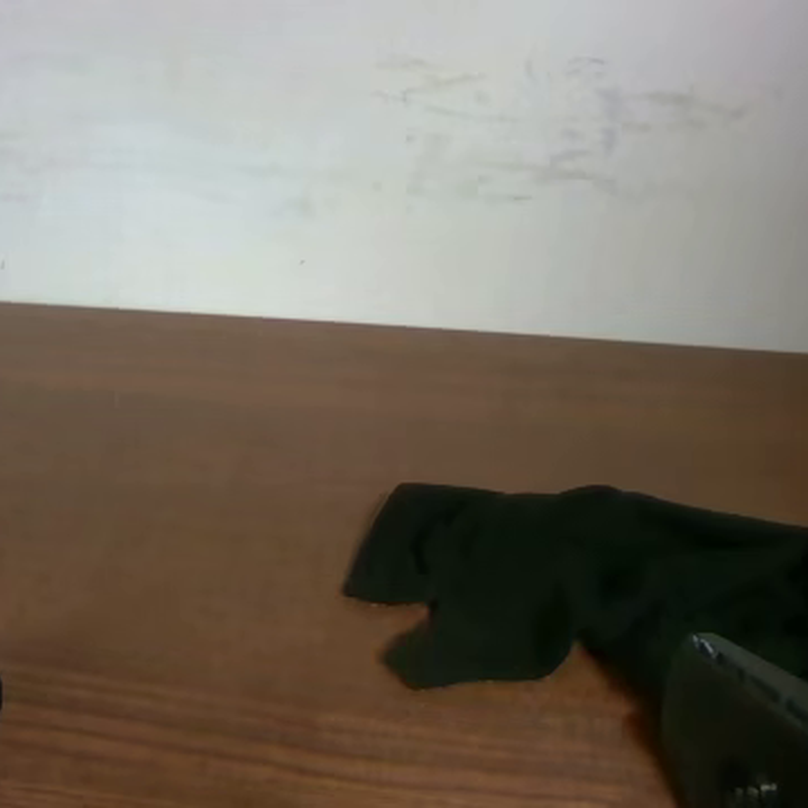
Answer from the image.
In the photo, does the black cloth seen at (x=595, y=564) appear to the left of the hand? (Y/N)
N
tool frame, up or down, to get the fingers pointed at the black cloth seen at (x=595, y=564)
down
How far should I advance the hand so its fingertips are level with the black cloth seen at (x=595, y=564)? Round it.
21 cm
